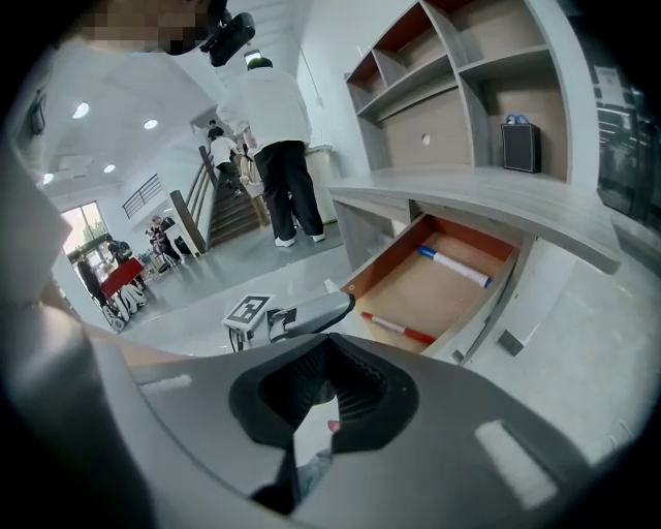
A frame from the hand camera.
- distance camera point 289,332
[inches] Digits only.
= 6.1
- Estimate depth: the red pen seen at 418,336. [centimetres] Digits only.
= 19.5
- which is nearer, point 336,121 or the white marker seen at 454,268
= white marker seen at 454,268
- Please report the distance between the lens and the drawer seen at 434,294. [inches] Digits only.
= 8.7
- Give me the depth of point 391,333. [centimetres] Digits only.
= 22.5
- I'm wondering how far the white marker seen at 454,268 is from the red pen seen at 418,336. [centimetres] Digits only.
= 12.4
